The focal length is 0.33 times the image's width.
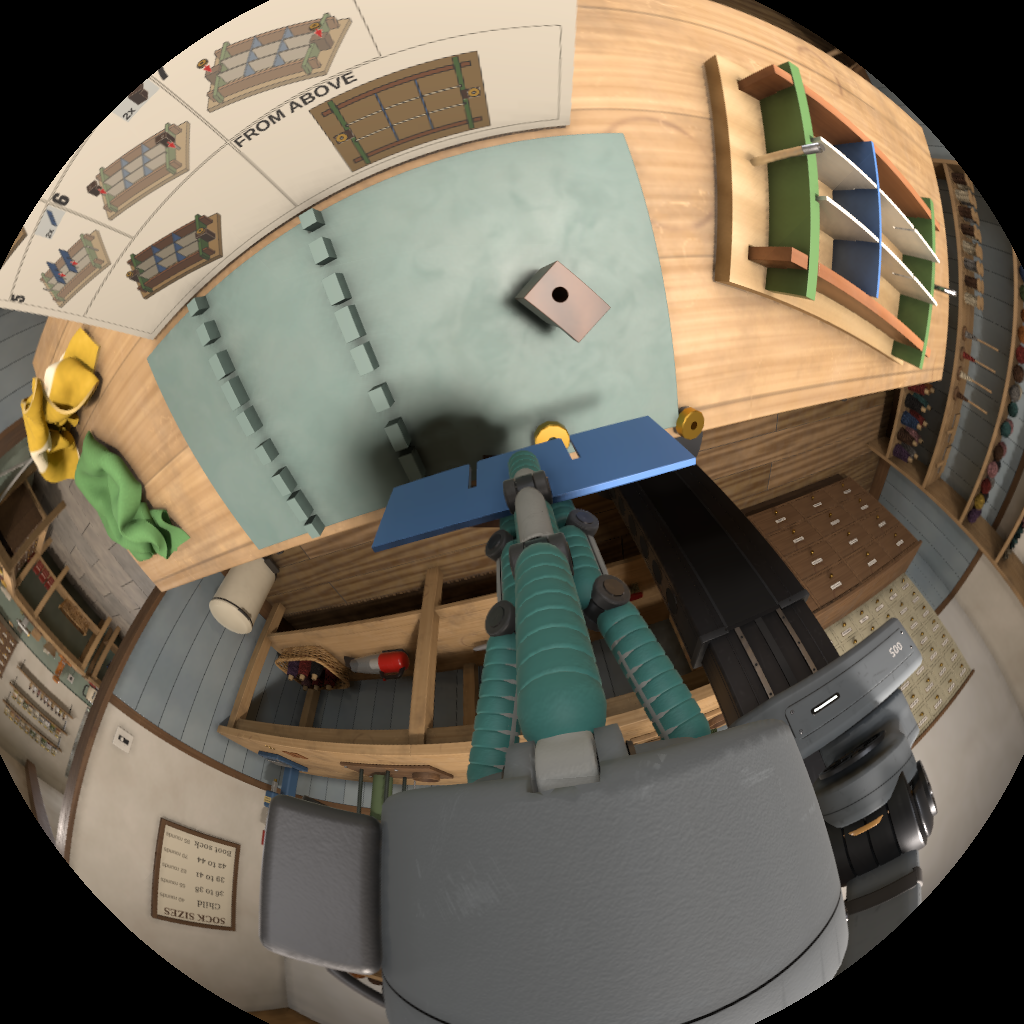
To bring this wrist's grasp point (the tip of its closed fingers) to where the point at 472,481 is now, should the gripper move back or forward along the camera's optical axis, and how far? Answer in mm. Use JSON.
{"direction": "forward", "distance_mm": 138}

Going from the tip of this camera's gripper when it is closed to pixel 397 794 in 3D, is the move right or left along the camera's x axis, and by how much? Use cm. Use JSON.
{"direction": "left", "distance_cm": 3.1}

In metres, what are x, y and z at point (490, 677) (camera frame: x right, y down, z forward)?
(-0.007, 0.056, 0.107)

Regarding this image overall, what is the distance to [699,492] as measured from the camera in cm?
78.8

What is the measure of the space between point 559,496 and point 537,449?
5.2 centimetres

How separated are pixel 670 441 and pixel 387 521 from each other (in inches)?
6.41

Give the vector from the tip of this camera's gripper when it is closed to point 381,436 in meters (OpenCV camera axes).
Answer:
(-0.120, -0.054, 0.095)

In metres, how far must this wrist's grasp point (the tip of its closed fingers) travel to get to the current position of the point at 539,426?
0.112

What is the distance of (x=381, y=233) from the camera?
17.4 cm

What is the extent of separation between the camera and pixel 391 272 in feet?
0.636

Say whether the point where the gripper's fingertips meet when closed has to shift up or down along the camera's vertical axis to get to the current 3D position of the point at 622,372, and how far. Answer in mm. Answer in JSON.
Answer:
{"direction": "up", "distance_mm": 104}

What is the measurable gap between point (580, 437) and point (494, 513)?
0.251 feet

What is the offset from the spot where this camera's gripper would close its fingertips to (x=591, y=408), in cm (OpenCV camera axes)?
(5.6, -7.7, 9.5)

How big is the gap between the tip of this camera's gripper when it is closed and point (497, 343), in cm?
13.2

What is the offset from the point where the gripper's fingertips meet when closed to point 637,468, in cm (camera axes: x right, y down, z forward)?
(5.1, -1.1, -1.8)

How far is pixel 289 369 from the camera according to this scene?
0.736ft

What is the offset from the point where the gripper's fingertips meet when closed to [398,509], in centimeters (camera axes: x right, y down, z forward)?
(-7.6, 0.8, 1.6)

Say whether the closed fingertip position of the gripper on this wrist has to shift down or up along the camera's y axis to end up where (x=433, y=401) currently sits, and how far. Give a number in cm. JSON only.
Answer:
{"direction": "up", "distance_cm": 7.8}

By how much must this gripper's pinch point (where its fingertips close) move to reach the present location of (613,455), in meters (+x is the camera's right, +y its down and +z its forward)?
(0.044, -0.020, -0.003)

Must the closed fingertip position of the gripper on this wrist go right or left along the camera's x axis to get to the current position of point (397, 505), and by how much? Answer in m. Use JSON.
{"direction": "left", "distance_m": 0.078}
